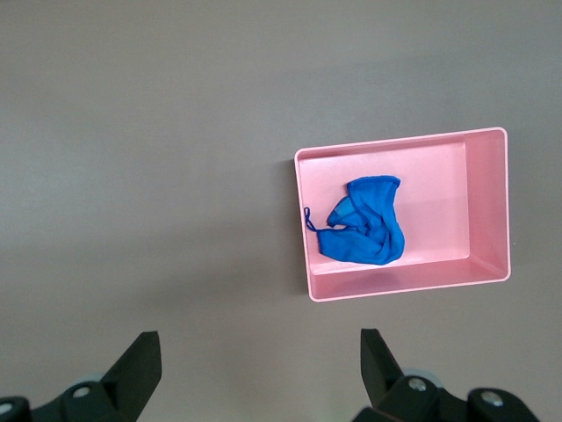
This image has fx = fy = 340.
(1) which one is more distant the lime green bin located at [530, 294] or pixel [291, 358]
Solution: not visible
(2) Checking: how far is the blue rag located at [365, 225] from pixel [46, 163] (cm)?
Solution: roughly 59.1 centimetres
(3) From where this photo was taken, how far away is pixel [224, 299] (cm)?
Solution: roughly 64.8 centimetres
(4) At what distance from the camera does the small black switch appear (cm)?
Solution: not in the image
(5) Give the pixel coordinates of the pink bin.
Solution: [399, 287]
